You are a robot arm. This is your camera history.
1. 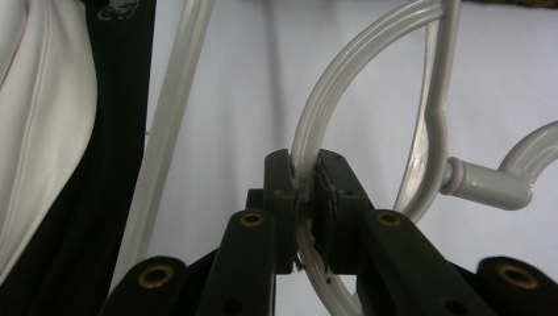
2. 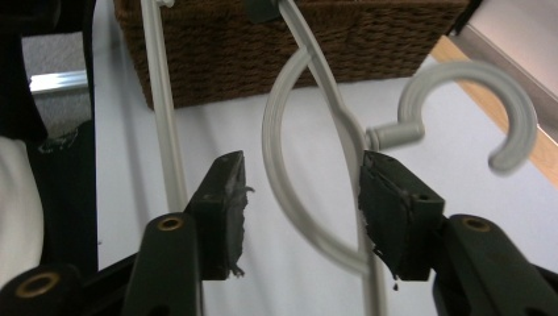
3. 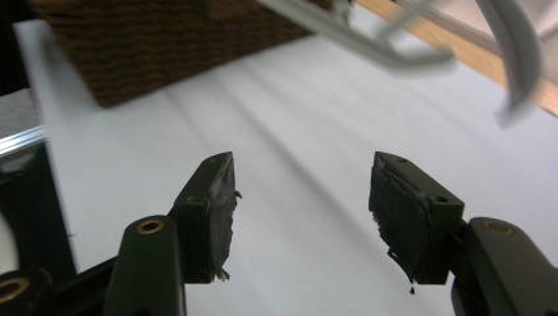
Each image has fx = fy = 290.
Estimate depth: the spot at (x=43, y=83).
About 13.5 in.
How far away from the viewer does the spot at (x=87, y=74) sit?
I'd say 11.2 in.
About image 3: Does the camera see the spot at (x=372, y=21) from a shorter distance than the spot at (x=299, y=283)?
No
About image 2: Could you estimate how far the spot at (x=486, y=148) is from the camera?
The depth is 14.4 in.
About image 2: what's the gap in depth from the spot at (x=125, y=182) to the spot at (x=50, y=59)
Close to 37.6 in.
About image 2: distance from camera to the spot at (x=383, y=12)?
I'd estimate 12.2 in.
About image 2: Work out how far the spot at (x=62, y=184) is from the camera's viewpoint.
It's roughly 12.5 in from the lens.
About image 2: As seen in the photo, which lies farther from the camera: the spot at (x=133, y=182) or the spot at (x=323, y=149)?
The spot at (x=323, y=149), by depth.
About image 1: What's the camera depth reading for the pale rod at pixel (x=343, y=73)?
3.5 in.
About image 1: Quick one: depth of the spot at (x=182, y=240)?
8.1 in from the camera.
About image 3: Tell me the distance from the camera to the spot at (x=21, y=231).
I'd say 11.3 in.
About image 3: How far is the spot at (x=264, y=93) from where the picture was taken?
Somewhere near 13.6 in.
